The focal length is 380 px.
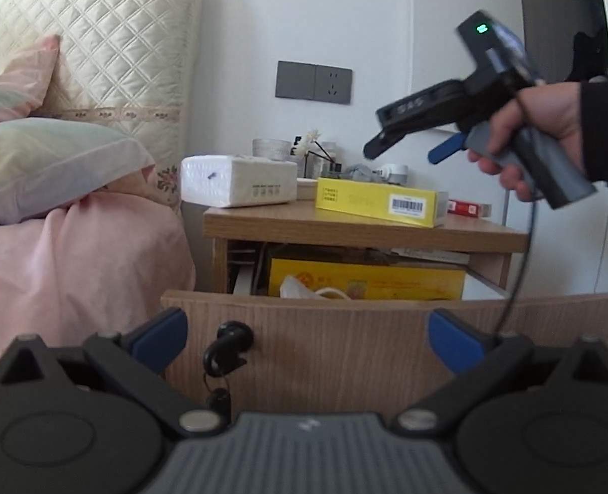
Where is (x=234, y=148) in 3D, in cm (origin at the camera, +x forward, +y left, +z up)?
(78.7, 15.3, 21.5)

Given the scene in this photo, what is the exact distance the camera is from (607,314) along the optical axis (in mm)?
254

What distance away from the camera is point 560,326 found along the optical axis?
0.25 metres

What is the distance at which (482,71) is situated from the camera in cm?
24.8

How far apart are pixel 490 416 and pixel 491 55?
0.924 feet

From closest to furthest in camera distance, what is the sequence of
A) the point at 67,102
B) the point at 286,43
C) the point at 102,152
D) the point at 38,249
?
the point at 38,249, the point at 102,152, the point at 67,102, the point at 286,43

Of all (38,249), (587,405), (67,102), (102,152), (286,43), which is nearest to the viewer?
(587,405)

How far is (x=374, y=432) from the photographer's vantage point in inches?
2.27

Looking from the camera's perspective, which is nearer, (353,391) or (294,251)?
(353,391)

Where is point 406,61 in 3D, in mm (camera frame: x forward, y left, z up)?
(786, -244, 442)

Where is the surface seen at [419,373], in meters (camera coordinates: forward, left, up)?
(0.244, -0.081, -0.090)

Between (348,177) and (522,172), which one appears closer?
(522,172)

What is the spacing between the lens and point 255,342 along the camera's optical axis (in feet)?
0.75

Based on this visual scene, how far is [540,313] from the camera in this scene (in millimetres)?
247

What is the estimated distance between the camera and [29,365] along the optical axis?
74 mm

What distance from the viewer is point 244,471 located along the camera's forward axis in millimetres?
49

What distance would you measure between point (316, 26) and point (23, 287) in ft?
2.59

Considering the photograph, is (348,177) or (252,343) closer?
(252,343)

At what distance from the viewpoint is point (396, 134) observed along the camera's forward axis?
31.6 cm

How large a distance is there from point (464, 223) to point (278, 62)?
54.9 cm

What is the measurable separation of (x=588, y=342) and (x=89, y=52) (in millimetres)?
805

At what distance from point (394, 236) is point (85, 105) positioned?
60.5cm
